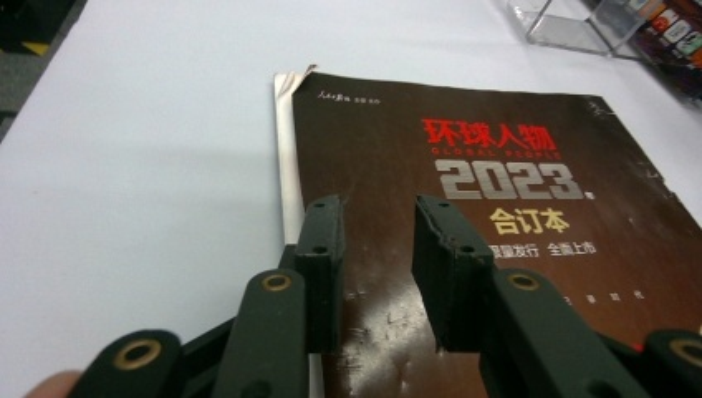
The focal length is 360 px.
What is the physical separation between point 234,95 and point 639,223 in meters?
0.215

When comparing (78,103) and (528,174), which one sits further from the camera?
(528,174)

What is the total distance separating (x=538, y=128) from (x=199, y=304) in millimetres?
199

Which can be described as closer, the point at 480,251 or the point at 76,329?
the point at 480,251

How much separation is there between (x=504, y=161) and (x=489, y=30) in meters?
0.139

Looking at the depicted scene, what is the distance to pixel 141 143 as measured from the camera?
0.151m

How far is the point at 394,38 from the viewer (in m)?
0.236

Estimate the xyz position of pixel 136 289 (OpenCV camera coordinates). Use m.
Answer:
(-0.071, 0.030, 0.119)

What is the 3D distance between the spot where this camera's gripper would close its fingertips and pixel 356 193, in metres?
0.041

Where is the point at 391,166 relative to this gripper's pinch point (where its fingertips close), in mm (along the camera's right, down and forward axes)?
(9, -22, 53)

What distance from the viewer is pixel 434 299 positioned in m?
0.085

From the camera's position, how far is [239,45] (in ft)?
0.656

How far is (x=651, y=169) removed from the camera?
21.1 centimetres

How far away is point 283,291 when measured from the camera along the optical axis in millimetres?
67

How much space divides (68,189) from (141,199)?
0.086ft

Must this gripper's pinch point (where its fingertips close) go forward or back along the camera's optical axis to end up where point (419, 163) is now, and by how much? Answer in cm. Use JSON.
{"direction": "forward", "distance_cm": 5.8}

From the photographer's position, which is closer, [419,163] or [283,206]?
[283,206]

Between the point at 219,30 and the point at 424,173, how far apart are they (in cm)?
14.2

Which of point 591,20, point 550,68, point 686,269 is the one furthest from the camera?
point 591,20

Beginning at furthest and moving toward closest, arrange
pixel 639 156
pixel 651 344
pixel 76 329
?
pixel 639 156
pixel 76 329
pixel 651 344

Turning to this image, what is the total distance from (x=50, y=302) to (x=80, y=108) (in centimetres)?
8.7

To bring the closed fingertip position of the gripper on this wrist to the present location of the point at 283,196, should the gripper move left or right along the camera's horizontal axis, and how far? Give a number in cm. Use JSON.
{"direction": "left", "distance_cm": 3.7}

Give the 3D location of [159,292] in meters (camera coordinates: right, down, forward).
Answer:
(-0.064, 0.031, 0.120)

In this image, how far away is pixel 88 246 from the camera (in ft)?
0.405

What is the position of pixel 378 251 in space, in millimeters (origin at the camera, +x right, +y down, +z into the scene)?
(11, 20, 140)

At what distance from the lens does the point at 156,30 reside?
7.59 inches

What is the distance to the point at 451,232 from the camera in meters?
0.083
